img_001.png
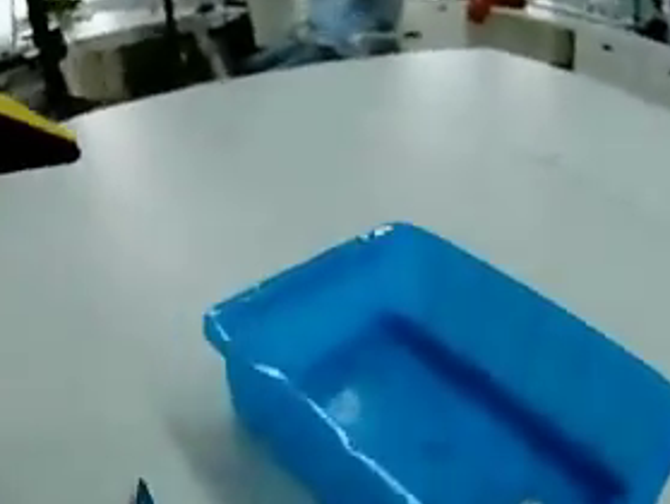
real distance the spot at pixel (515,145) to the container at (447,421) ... 401 mm.
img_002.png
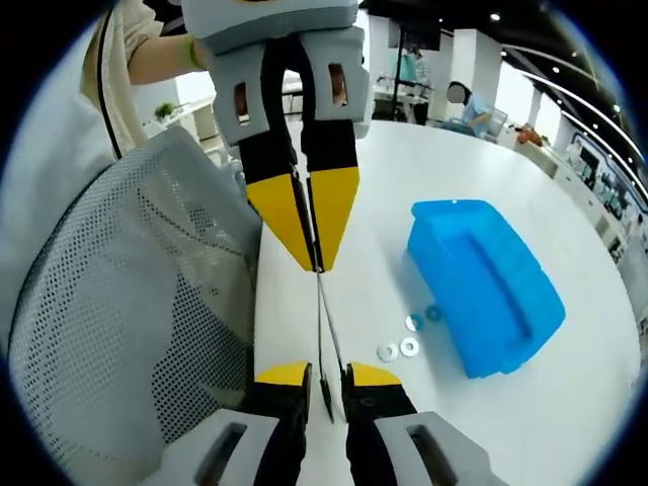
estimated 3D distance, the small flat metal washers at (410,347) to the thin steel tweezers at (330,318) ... 71 mm.
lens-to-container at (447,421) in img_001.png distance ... 215 mm.
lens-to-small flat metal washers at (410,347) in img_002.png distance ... 154 mm.
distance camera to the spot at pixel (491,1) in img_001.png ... 2703 mm.
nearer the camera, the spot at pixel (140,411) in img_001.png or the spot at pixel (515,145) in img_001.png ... The spot at pixel (140,411) in img_001.png.
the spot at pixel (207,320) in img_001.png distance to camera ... 186 mm.
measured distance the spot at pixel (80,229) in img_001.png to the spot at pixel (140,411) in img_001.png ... 200 mm.
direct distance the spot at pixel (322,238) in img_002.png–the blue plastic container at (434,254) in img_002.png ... 124 mm.
